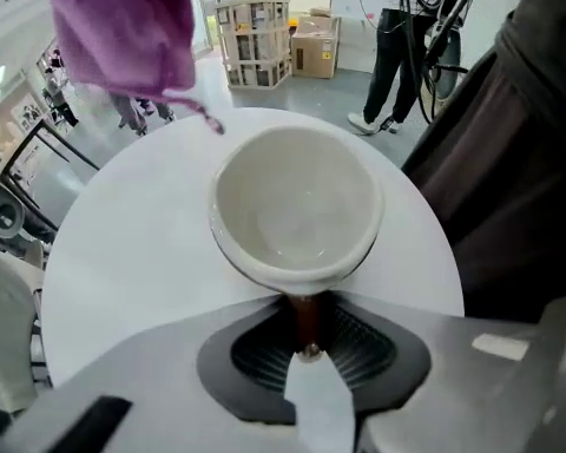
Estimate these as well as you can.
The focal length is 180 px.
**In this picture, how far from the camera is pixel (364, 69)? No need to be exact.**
About 1.8m

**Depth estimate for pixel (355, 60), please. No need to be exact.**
About 1.7m

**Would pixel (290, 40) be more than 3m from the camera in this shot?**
No

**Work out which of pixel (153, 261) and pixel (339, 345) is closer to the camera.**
Pixel (339, 345)

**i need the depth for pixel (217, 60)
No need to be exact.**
About 2.1m

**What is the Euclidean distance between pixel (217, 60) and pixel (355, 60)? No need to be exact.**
About 2.2m

